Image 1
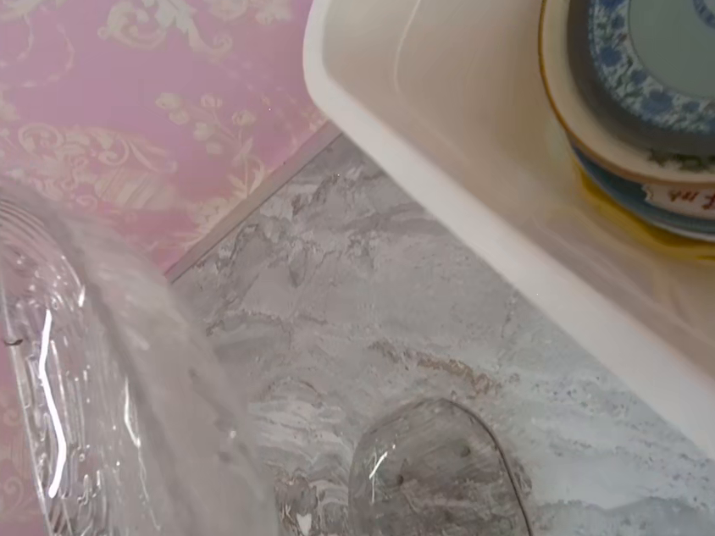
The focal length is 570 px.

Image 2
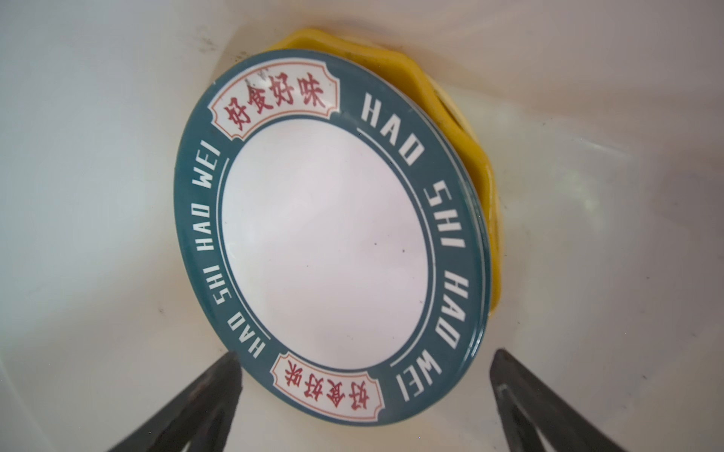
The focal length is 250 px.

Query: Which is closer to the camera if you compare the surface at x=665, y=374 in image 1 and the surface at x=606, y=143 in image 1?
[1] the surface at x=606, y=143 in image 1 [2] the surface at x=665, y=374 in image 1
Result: [2] the surface at x=665, y=374 in image 1
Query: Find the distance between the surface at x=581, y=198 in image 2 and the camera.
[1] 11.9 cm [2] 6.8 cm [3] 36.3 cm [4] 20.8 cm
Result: [1] 11.9 cm
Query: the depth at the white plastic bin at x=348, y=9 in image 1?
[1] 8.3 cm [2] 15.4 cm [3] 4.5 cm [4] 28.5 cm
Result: [4] 28.5 cm
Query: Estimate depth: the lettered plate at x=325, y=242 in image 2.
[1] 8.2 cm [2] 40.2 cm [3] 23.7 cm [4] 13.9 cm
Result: [4] 13.9 cm
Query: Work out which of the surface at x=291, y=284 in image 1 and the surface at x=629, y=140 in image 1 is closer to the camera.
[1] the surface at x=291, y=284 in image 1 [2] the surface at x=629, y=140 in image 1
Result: [2] the surface at x=629, y=140 in image 1
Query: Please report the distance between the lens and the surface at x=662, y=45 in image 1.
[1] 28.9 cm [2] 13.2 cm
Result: [1] 28.9 cm
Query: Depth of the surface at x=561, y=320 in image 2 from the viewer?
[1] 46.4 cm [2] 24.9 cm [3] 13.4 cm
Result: [3] 13.4 cm
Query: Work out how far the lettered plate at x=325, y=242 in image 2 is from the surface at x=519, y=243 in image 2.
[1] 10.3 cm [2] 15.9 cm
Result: [1] 10.3 cm
